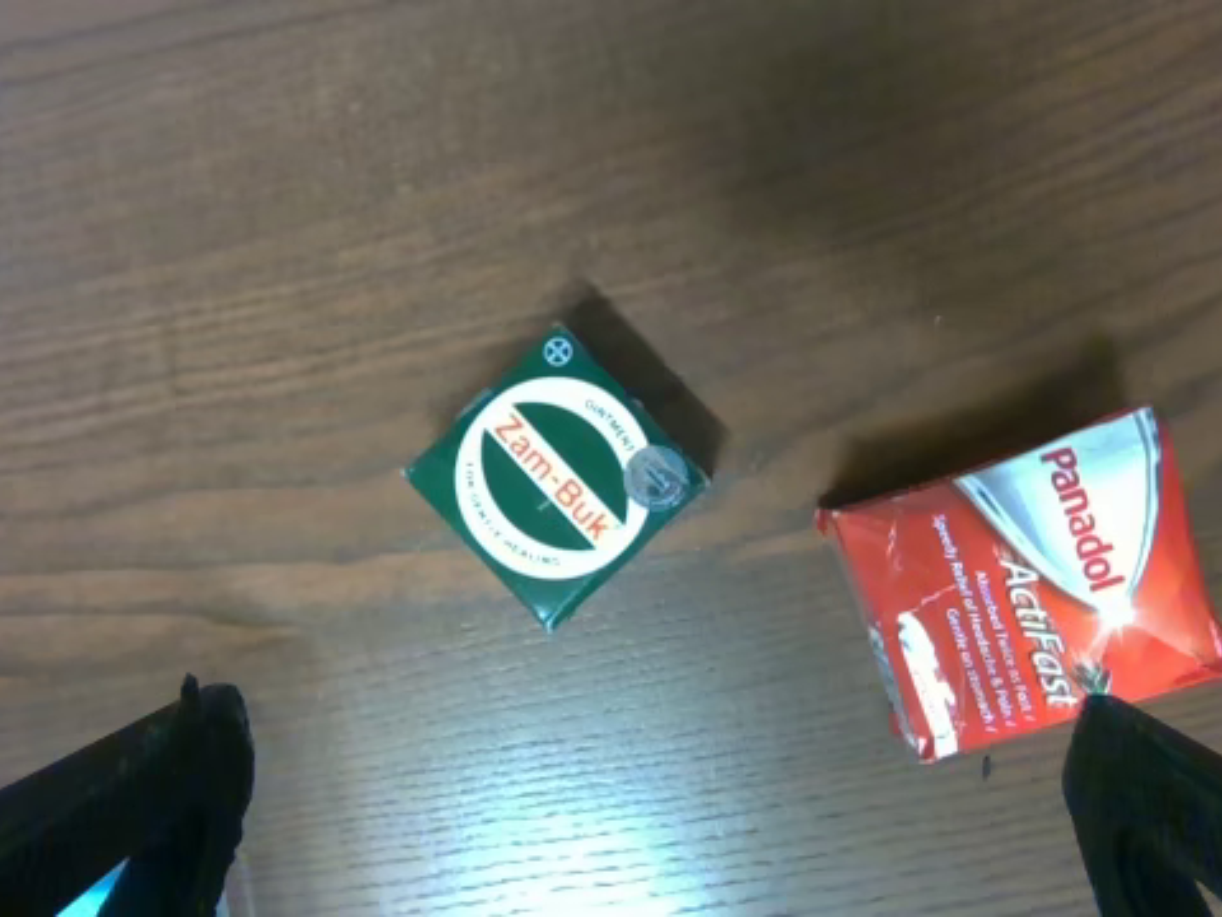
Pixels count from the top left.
Input: To end up at the red Panadol packet, should the green Zam-Buk tin at pixel (x=553, y=475) be nudged left or right?
Output: right
Input: Is the green Zam-Buk tin at pixel (x=553, y=475) too wide for the robot's fingers, which open to 1.1 inches?
Output: yes
